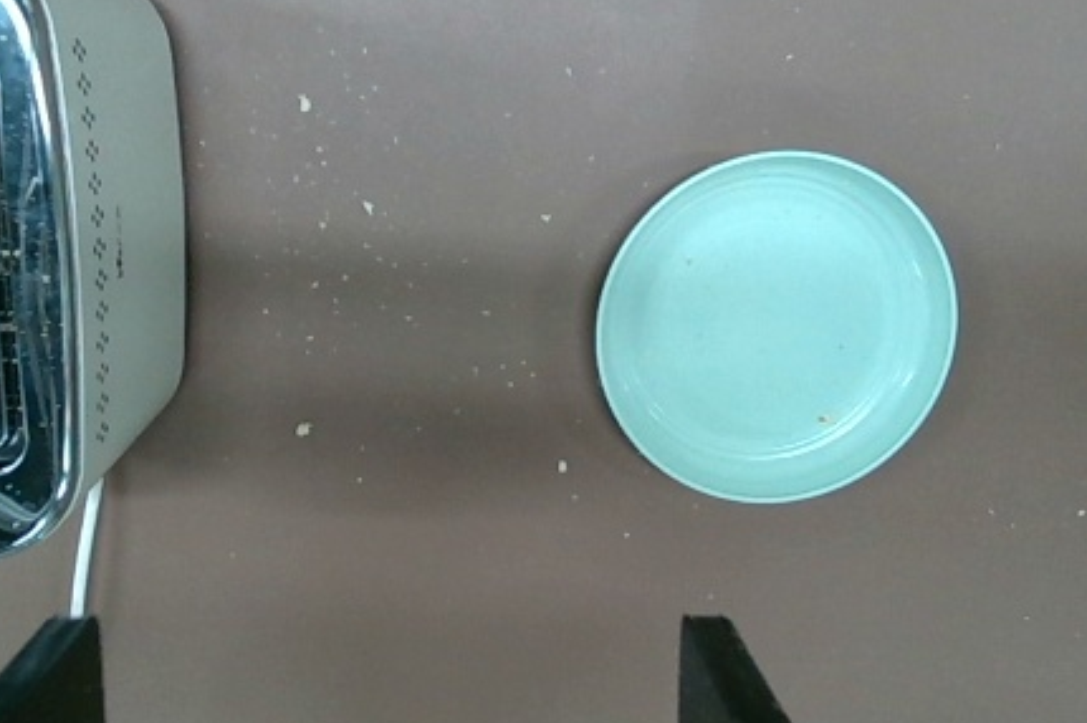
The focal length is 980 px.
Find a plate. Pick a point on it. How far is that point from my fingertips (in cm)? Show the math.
Where the fingertips would meet: pixel (394, 636), depth ≈ 16.4 cm
Plate: pixel (777, 337), depth ≈ 55.0 cm
Forward = object depth - fingertip depth = 55.0 - 16.4 = 38.6 cm
Right of the fingertips ≈ 19.1 cm
Down from the fingertips ≈ -2.2 cm
Straight-line distance = √(forward² + right² + down²) = √(38.6² + 19.1² + (-2.2)²) = 43.1 cm
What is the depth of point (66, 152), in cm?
36.6
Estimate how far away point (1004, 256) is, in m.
0.546
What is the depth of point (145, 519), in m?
0.575
